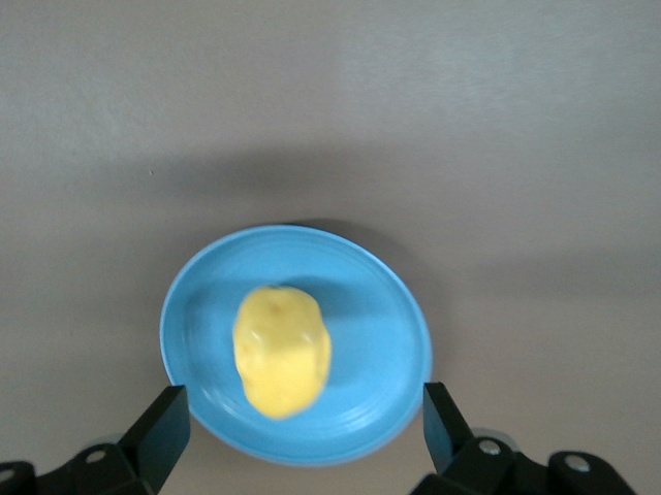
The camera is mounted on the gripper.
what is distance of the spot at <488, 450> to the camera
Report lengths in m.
approx. 0.104 m

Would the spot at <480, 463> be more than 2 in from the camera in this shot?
yes

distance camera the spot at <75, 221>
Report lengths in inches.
approx. 12.0 in

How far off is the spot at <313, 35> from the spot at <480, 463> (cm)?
approx. 24.2 cm

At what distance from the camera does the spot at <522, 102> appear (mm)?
approx. 244 mm

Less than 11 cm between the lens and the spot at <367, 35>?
no

